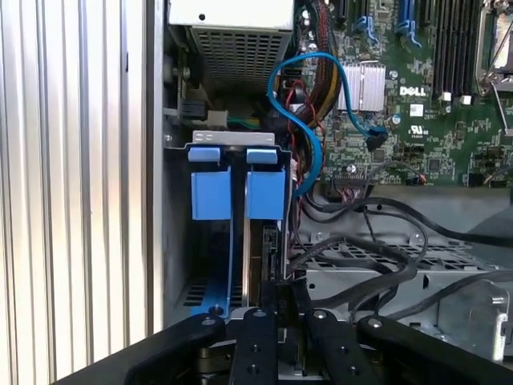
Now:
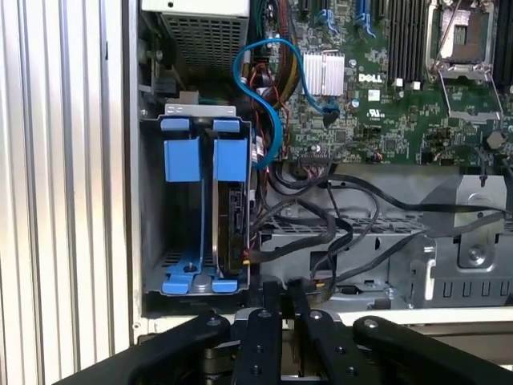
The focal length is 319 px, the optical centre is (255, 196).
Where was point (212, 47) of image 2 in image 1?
[245, 62]
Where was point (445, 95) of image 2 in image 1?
[500, 110]
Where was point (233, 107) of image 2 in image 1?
[271, 135]
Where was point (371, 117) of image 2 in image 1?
[413, 134]
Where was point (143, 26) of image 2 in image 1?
[168, 41]
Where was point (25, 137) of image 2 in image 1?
[40, 154]
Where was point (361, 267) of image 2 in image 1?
[406, 309]
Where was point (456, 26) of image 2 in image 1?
[511, 33]
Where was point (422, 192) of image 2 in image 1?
[471, 219]
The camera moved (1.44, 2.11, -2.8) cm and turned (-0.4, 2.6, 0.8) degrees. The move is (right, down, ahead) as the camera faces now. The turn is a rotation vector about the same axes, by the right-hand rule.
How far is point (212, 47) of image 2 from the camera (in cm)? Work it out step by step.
Same point in image 1: (245, 62)
Lens distortion: small
Corrected for the turn = (245, 62) rotated by (0.4, -2.6, -0.8) degrees = (229, 59)
Parallax in x = 229 - 212 = 17 px
Pixels from centre = 229 - 255 = -26 px
Depth = (focal length × move right - pixels from centre × move ahead) / parallax = (319 × 1.44 - (-26) × (-2.8)) / 17 = (459.36 - 72.8) / 17 = 386.56 / 17 = 22.7 cm
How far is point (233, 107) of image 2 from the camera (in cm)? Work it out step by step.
Same point in image 1: (271, 135)
Lens distortion: small
Corrected for the turn = (271, 135) rotated by (0.4, -2.6, -0.8) degrees = (256, 133)
Parallax in y = 133 - 107 = 26 px
Pixels from centre = 133 - 196 = -63 px
Depth = (focal length × move down - pixels from centre × move ahead) / parallax = (319 × 2.11 - (-63) × (-2.8)) / 26 = (673.09 - 176.4) / 26 = 496.69 / 26 = 19.1 cm
